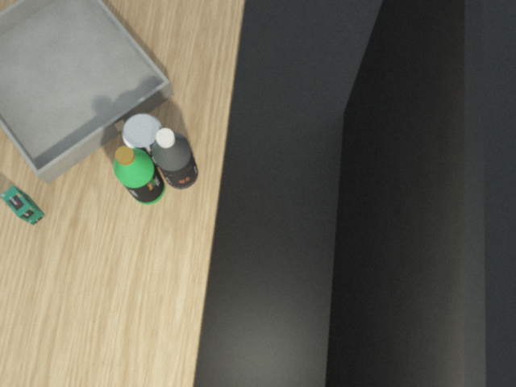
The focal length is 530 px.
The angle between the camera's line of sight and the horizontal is 74°.
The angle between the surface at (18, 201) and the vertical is 89°.
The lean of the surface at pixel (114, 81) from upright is 90°.
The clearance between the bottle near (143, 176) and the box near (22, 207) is 17.3 centimetres.
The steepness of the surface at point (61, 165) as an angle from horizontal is 90°.
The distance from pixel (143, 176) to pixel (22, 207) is 25.0 centimetres.
